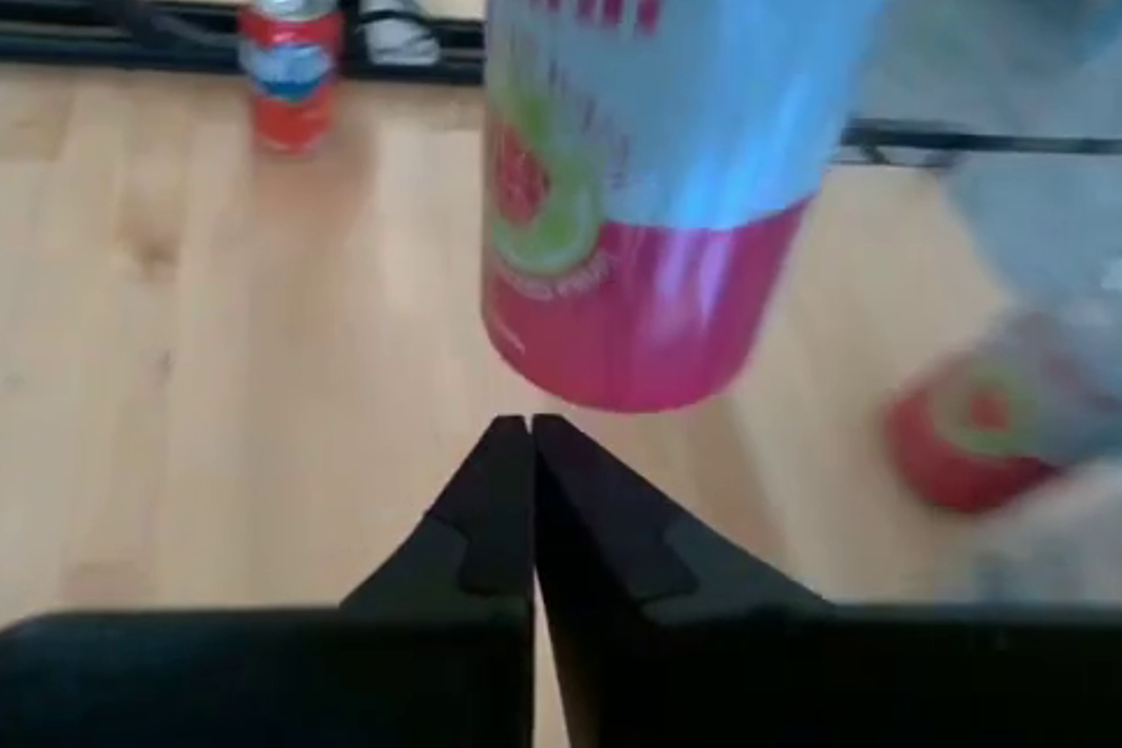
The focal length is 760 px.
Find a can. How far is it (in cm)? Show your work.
Location: (293, 17)
Opposite edges: (240, 62), (335, 62)
Size in pixels = 335 - 240 = 95 px
Real size: about 6.6 cm
Depth = focal length * real size / size in pixels = 760 * 6.6 / 95 = 52.8 cm
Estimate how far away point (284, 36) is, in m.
0.503
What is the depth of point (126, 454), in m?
0.435
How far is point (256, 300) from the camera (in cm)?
51.0
